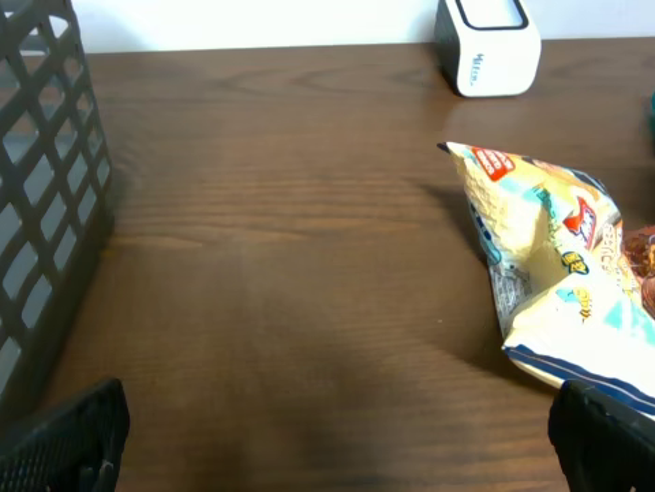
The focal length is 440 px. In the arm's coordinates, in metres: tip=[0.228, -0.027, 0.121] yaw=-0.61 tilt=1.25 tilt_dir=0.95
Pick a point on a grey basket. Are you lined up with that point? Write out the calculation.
Grey basket: pixel (3, 176)
Going straight down, the gripper lands: below the picture
Offset right in the picture: about -0.134 m
Offset up in the picture: about 0.101 m
Picture right, in the arm's axes = (cos(yaw), sin(yaw)) = (cos(-0.61), sin(-0.61)) = (0.820, -0.573)
Picture up, in the arm's axes = (-sin(yaw), cos(yaw)) = (0.573, 0.820)
Move = offset right * picture right + offset up * picture up = -0.134 * (0.820, -0.573) + 0.101 * (0.573, 0.820) = (-0.052, 0.160) m
Goal = tip + move = (0.228, -0.027) + (-0.052, 0.160) = (0.176, 0.133) m
Length of the move = sqrt((-0.052)^2 + 0.160^2) = 0.168 m
Lined up (within 0.02 m)? 0.168 >= 0.02, so no
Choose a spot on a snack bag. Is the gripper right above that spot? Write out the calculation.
Snack bag: pixel (583, 334)
Going straight down, the gripper lands: below the picture
Offset right in the picture: about 0.105 m
Offset up in the picture: about 0.061 m
Picture right, in the arm's axes = (cos(yaw), sin(yaw)) = (cos(-0.61), sin(-0.61)) = (0.820, -0.573)
Picture up, in the arm's axes = (-sin(yaw), cos(yaw)) = (0.573, 0.820)
Move = offset right * picture right + offset up * picture up = 0.105 * (0.820, -0.573) + 0.061 * (0.573, 0.820) = (0.121, -0.010) m
Goal = tip + move = (0.228, -0.027) + (0.121, -0.010) = (0.349, -0.037) m
Length of the move = sqrt(0.121^2 + (-0.010)^2) = 0.121 m
Lined up (within 0.02 m)? 0.121 >= 0.02, so no
